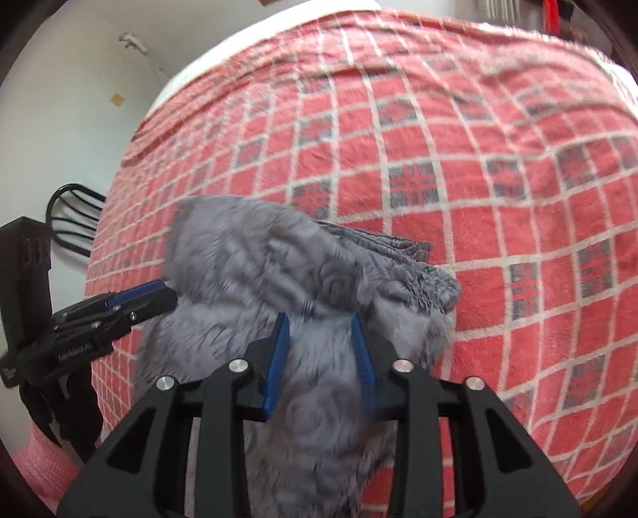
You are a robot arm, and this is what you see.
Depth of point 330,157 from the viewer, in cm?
23.2 cm
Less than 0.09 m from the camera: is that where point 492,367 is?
no
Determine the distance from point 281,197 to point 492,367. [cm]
24.1 cm
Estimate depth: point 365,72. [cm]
25.5 cm
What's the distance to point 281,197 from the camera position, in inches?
9.5 in
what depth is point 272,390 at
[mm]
69 mm
